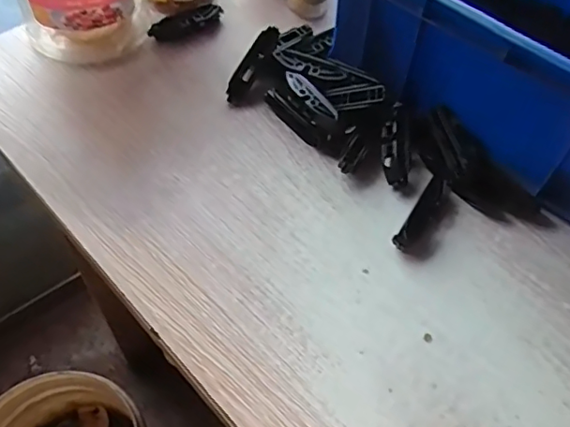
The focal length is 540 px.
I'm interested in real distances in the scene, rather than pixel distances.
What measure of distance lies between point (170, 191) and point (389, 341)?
0.691ft

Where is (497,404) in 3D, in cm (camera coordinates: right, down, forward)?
(14.1, 12.7, 36.1)

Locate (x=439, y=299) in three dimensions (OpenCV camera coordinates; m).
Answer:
(0.114, 0.063, 0.402)

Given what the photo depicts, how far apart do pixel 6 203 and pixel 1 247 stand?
0.416 feet

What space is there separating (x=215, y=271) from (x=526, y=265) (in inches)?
9.43

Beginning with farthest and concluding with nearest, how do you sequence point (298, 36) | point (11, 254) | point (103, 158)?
point (11, 254) > point (298, 36) > point (103, 158)

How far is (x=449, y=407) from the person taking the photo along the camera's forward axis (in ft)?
1.173

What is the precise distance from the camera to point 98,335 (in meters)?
1.144

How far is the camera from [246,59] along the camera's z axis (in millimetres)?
511

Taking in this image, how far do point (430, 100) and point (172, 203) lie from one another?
0.777 feet

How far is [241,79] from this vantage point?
51.3 cm

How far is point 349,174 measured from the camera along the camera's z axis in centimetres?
46.1

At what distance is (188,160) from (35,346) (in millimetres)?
876

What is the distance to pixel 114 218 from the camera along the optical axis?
42.9cm

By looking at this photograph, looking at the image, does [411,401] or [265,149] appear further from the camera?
[265,149]

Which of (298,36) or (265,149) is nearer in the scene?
(265,149)

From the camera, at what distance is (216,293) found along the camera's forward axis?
0.394 metres

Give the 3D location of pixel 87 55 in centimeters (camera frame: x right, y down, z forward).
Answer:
(-18.9, -15.1, 52.1)

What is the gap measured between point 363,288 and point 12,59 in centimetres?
41.0

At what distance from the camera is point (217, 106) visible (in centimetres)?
50.9

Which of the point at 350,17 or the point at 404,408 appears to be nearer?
the point at 404,408

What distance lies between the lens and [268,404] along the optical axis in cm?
35.1

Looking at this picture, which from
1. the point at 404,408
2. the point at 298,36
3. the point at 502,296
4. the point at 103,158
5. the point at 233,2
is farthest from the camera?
the point at 233,2
